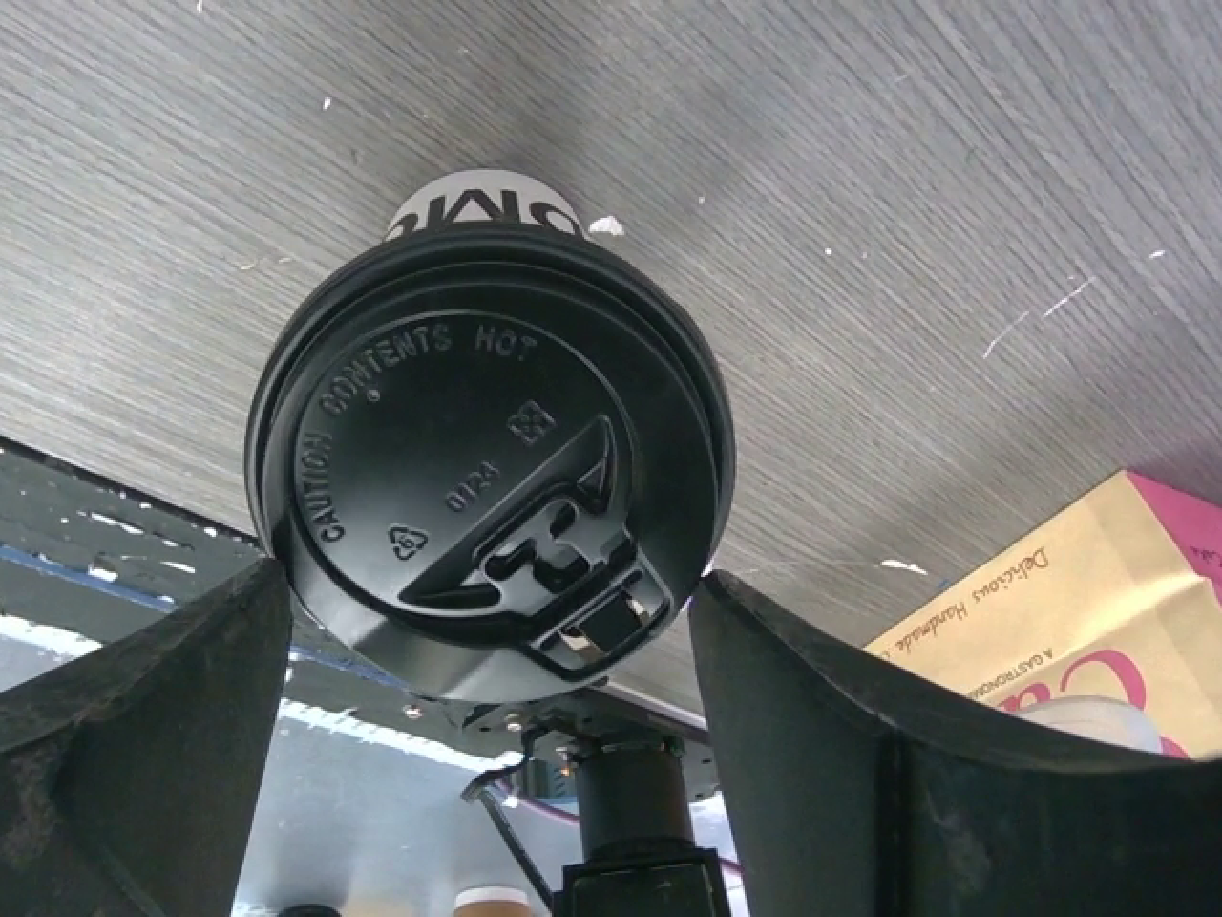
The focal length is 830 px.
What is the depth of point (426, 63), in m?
0.200
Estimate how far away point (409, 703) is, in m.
0.444
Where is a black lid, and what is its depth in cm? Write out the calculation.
Location: (489, 438)
Endpoints: (362, 652), (619, 261)
Apparent size = sqrt((619 - 362)**2 + (652 - 261)**2) = 468 px
Actual size ~ 8.1 cm
Distance = focal length * actual size / apparent size = 830 * 8.1 / 468 = 14.4 cm
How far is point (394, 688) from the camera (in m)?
0.431
